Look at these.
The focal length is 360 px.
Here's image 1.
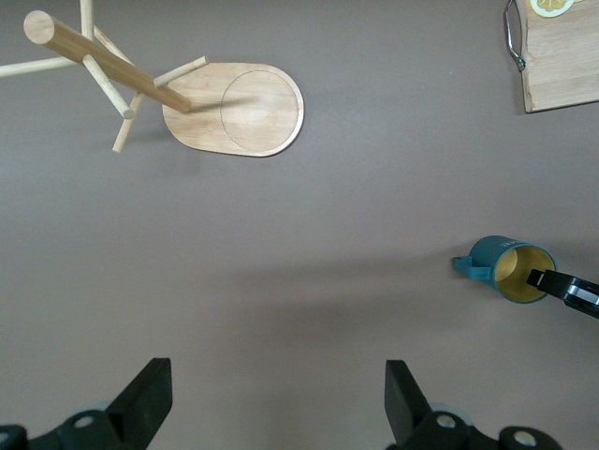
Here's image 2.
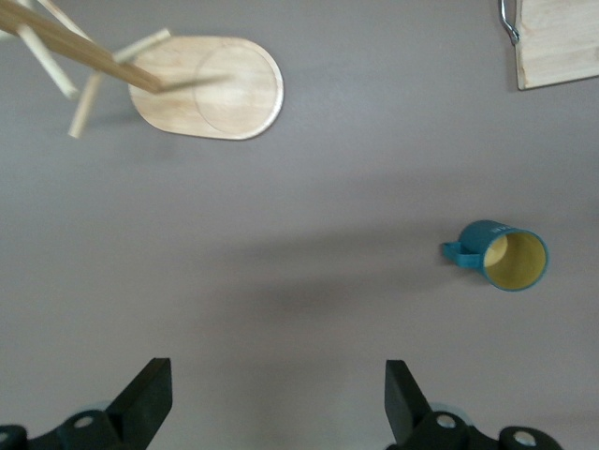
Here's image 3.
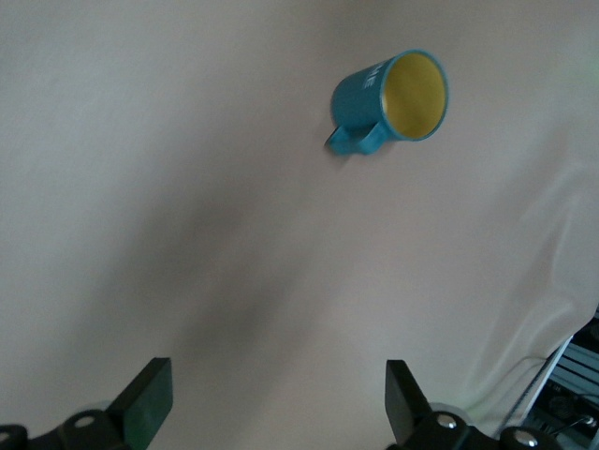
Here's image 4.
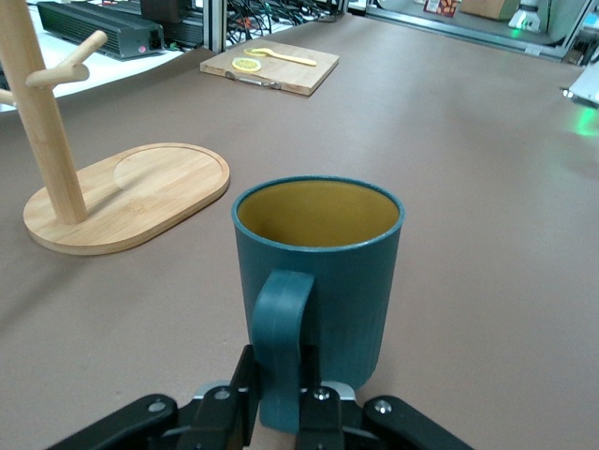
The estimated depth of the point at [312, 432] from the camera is 92 millimetres.
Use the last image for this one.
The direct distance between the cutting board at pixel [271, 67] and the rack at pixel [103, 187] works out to 526 millimetres.
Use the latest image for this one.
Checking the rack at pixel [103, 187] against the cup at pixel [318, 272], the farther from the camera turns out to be the rack.
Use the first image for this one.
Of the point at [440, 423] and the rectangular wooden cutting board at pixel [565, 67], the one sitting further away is the rectangular wooden cutting board at pixel [565, 67].
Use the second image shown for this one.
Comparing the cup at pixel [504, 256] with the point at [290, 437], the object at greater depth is the point at [290, 437].
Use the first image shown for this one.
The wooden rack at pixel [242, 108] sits 547 millimetres from the camera.
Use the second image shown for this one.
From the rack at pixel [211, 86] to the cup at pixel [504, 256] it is 482 millimetres.
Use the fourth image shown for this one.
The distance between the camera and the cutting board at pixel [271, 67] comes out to 778 millimetres.
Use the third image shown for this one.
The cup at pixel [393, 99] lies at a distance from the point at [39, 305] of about 397 millimetres.
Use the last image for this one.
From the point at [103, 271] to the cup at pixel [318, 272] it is 239 millimetres.
